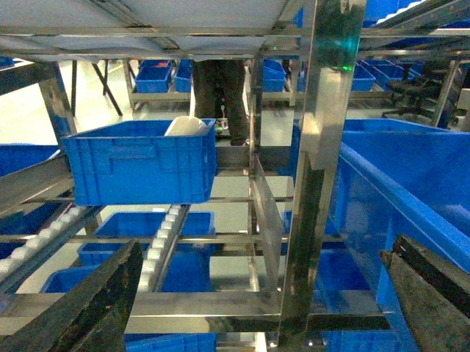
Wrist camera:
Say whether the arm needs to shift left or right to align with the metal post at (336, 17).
Right
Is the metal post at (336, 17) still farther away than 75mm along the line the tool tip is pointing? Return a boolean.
True
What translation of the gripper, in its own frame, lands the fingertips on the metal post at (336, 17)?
Right by 62mm, up by 64mm, forward by 176mm
